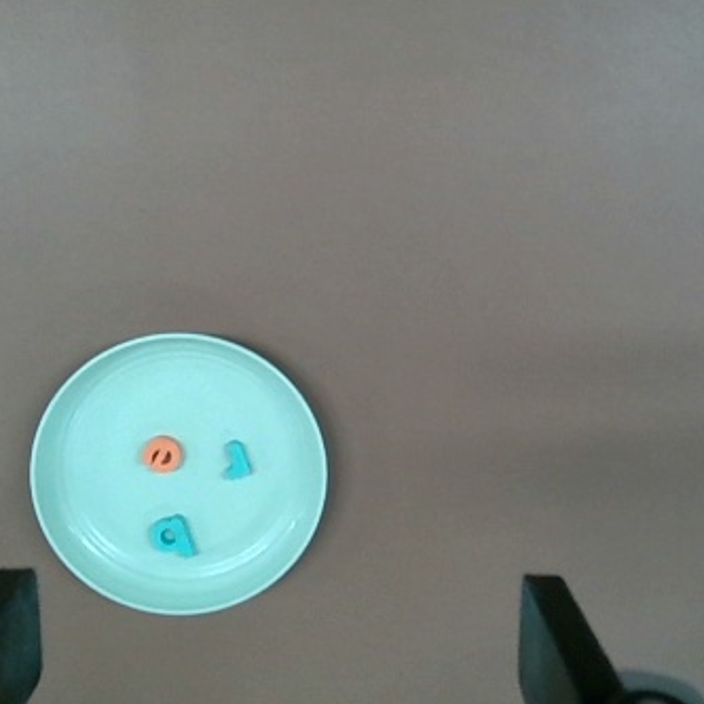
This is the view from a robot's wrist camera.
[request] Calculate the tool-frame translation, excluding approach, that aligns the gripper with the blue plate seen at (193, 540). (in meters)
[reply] 0.090 to the left and 0.160 down
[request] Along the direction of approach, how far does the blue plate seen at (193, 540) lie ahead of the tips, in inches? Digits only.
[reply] 15.7
